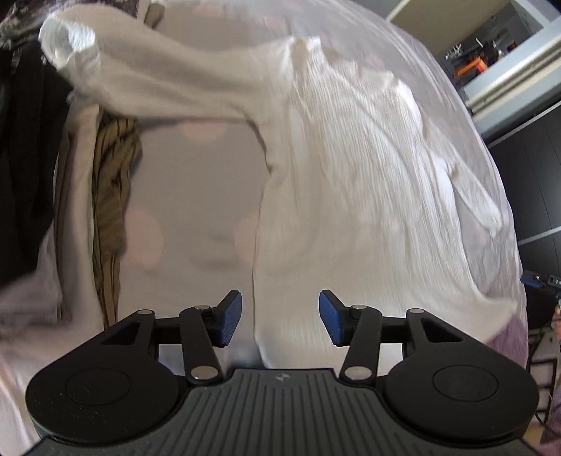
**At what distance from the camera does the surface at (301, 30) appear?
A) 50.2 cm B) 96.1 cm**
A) 50.2 cm

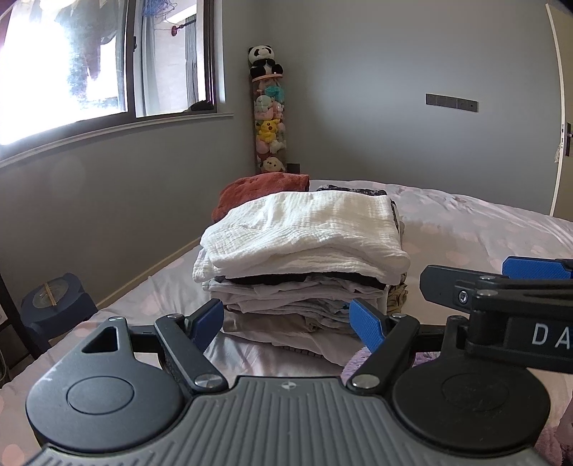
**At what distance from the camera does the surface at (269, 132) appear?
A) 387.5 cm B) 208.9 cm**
B) 208.9 cm

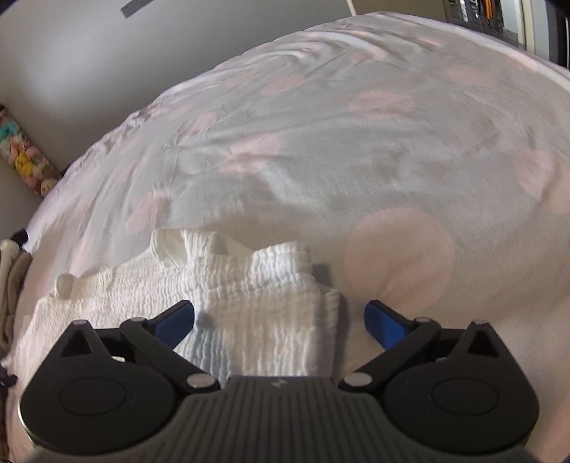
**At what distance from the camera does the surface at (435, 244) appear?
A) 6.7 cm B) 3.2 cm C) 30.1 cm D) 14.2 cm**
D) 14.2 cm

